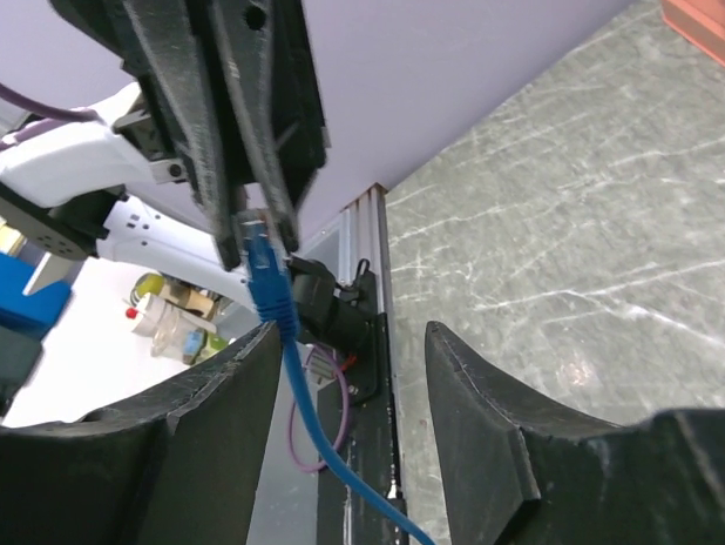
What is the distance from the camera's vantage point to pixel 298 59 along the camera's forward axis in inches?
7.36

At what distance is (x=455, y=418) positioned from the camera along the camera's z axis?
0.309ft

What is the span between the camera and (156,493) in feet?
0.21

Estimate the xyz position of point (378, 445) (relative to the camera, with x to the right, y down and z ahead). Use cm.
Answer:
(1.8, 19.4, 51.6)

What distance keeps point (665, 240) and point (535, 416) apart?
398 millimetres

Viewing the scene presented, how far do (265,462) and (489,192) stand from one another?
48.1 centimetres

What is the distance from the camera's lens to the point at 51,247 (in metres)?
0.46

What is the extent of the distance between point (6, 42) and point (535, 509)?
821 millimetres

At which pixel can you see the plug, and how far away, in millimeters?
[262,268], 142 millimeters

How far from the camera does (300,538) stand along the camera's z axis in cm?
53.2

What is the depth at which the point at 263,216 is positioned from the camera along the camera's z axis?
0.454 feet

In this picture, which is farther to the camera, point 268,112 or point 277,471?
point 277,471

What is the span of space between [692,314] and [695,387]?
0.06m

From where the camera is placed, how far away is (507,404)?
0.08m

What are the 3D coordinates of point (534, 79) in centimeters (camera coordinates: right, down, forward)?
(25.2, -28.3, 67.0)

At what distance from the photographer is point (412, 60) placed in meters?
0.65

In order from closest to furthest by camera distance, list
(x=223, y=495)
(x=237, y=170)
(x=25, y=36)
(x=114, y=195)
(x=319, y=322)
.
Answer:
1. (x=223, y=495)
2. (x=237, y=170)
3. (x=114, y=195)
4. (x=319, y=322)
5. (x=25, y=36)

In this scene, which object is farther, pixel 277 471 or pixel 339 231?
pixel 339 231
